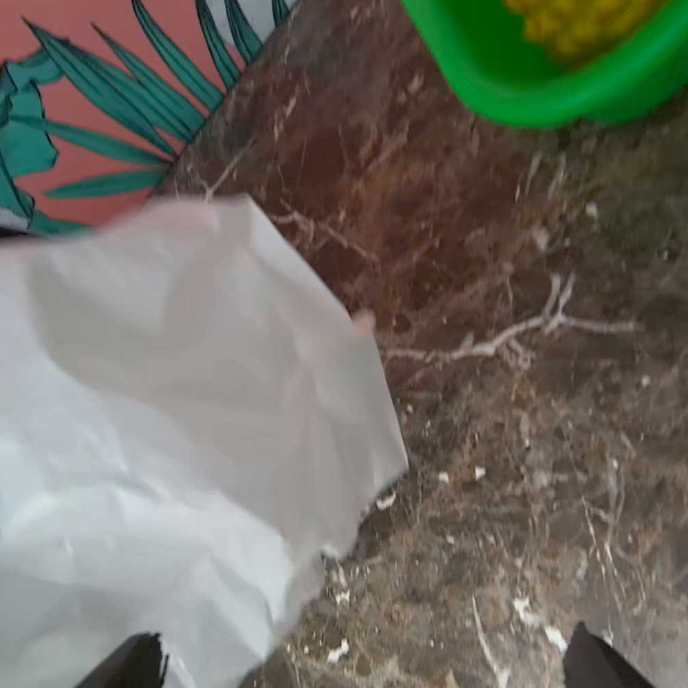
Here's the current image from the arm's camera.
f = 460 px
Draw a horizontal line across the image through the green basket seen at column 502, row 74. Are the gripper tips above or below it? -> The gripper tips appear below the green basket seen at column 502, row 74 in the image.
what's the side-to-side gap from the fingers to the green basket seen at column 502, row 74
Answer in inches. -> 2.5 inches right, roughly.
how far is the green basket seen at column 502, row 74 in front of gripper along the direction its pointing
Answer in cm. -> Around 19.3 centimeters to go.
